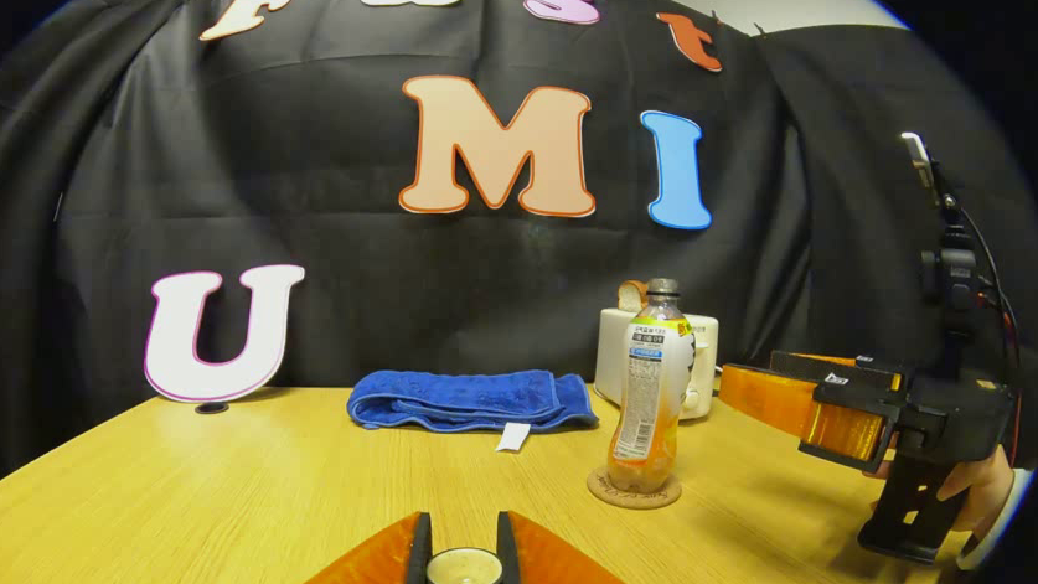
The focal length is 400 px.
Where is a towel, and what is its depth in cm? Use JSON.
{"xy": [469, 399], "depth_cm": 51.7}
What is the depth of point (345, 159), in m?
0.60
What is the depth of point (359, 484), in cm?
32.5
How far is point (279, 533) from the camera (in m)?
0.23
